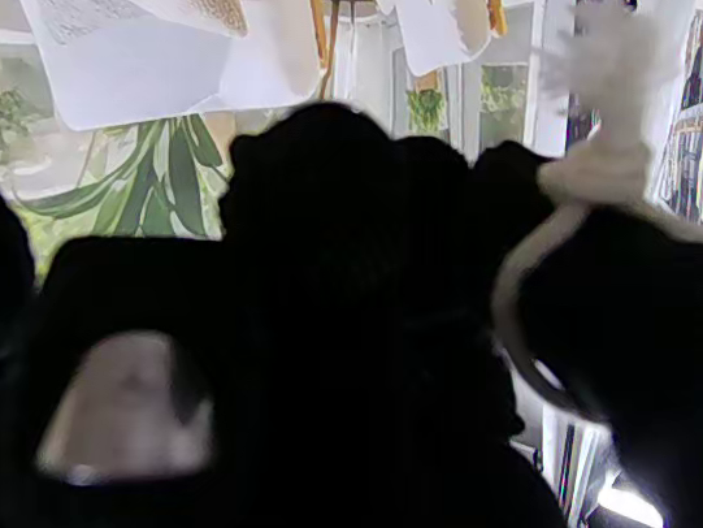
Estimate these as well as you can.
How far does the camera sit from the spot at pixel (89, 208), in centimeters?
47.2 cm
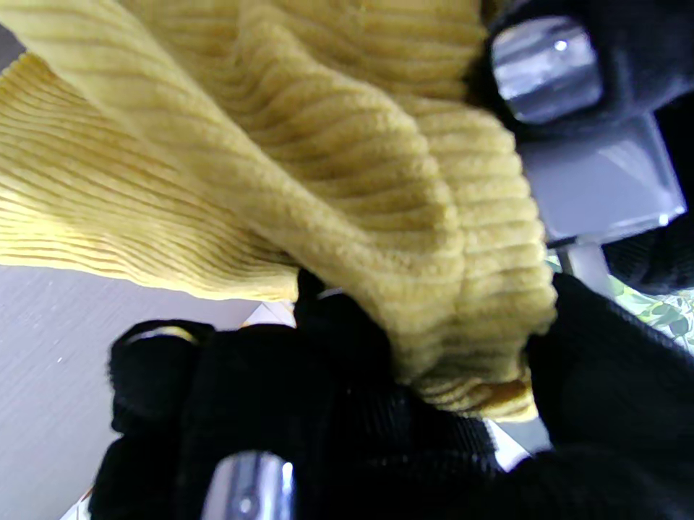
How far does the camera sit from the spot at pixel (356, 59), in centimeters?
7.7 cm
